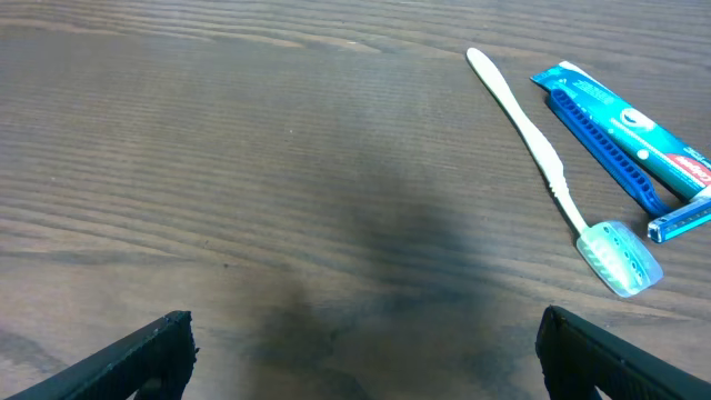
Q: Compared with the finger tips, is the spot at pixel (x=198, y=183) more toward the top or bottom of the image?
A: top
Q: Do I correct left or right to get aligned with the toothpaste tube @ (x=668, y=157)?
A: right
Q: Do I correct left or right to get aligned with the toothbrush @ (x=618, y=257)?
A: right
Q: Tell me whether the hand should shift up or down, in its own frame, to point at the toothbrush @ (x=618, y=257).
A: down
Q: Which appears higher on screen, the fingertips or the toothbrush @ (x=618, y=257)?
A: the toothbrush @ (x=618, y=257)
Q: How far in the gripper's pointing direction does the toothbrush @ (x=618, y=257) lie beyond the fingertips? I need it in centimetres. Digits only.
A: 7.7
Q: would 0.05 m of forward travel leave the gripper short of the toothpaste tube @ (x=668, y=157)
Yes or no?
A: yes
